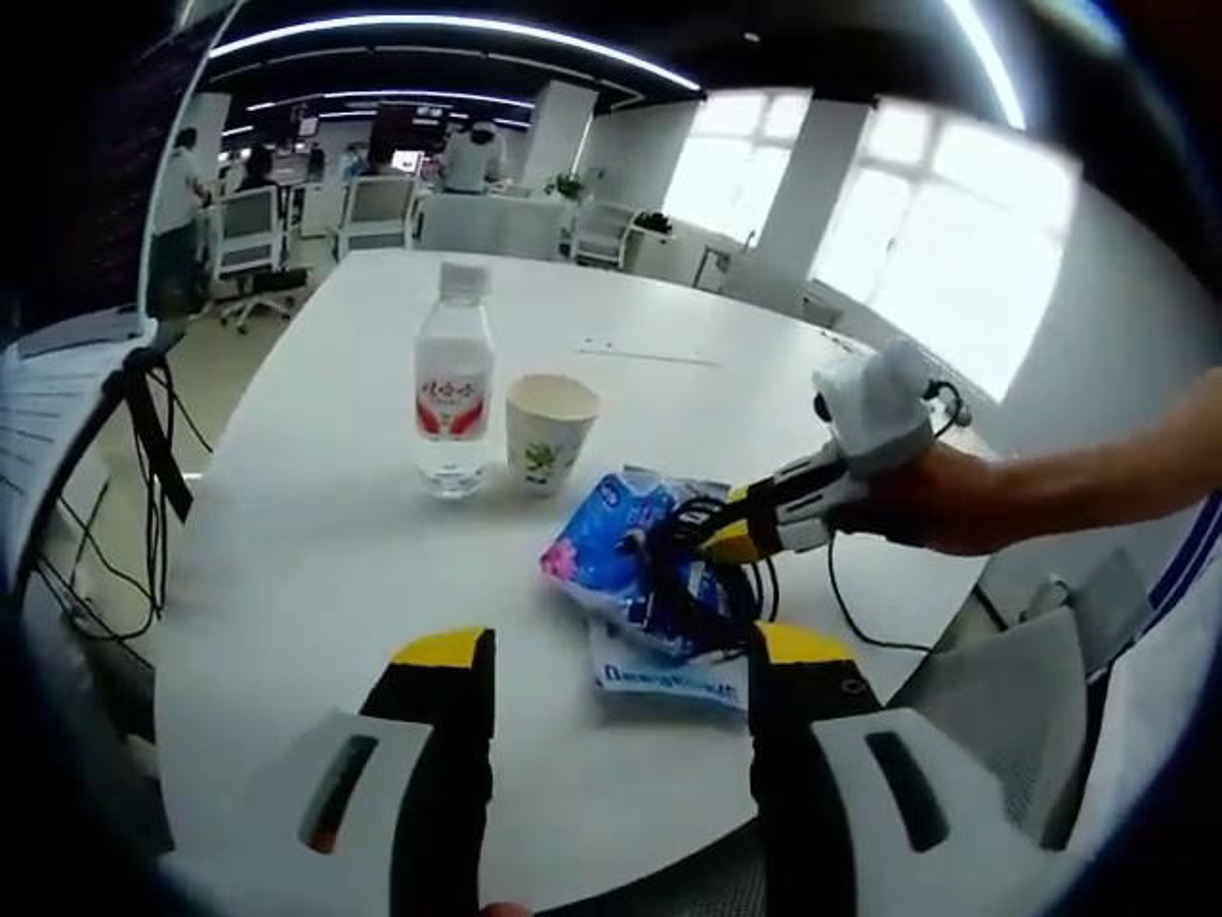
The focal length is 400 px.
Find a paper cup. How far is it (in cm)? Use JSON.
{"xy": [541, 428], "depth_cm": 27.9}
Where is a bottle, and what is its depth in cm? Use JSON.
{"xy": [455, 339], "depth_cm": 21.9}
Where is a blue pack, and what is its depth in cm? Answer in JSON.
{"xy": [587, 562], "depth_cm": 25.2}
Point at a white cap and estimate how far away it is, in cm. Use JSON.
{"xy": [461, 277], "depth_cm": 20.3}
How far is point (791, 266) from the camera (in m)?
2.788
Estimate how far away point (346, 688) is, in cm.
15.5
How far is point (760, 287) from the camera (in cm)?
182.9
